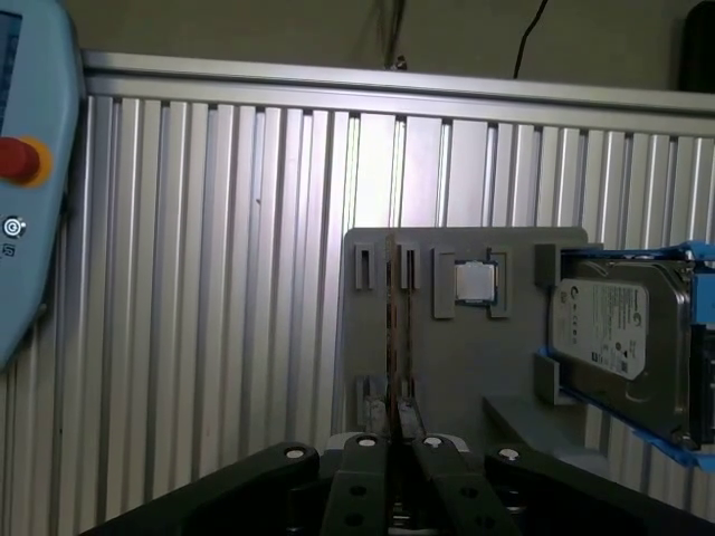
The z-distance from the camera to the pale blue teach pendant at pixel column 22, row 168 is thirty-one centimetres.
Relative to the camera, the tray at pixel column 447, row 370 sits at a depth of thirty-seven centimetres.
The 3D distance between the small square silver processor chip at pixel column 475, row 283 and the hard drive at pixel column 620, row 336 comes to eleven centimetres.
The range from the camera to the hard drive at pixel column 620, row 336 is twenty-seven centimetres.
